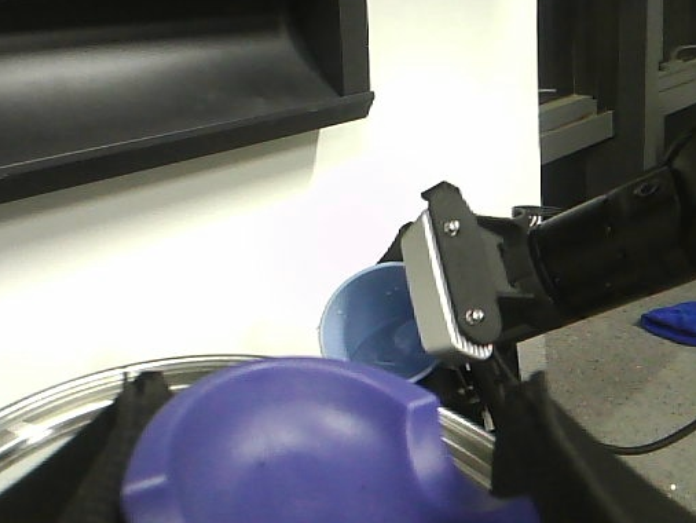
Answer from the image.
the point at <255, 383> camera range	101mm.
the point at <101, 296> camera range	523mm.
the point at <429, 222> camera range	323mm.
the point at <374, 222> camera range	713mm.
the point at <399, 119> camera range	712mm.
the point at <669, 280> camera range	330mm.
